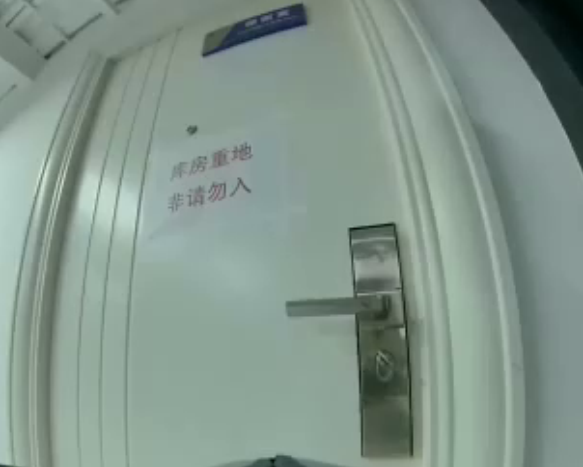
The distance between the camera and the lock plate near column 383, row 342 comes out to 36.0 cm.
The range from the camera to the point at column 132, row 220 is 61.2 cm.
The distance separating the point at column 47, row 386 and the lock plate near column 383, row 342 is roughly 76.0 cm.
